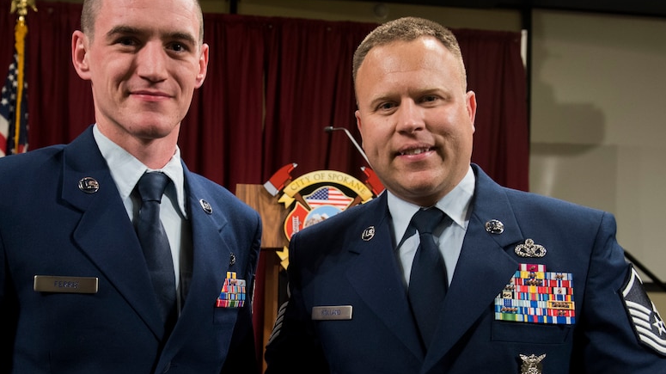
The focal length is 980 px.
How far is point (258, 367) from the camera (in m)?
1.422
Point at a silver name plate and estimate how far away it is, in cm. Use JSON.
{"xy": [64, 285], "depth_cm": 123.9}
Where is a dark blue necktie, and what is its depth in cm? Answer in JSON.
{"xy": [155, 243], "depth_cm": 128.5}
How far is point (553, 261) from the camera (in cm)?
128.1
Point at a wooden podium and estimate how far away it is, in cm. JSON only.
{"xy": [271, 265], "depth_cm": 278.8}
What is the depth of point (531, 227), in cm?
131.1
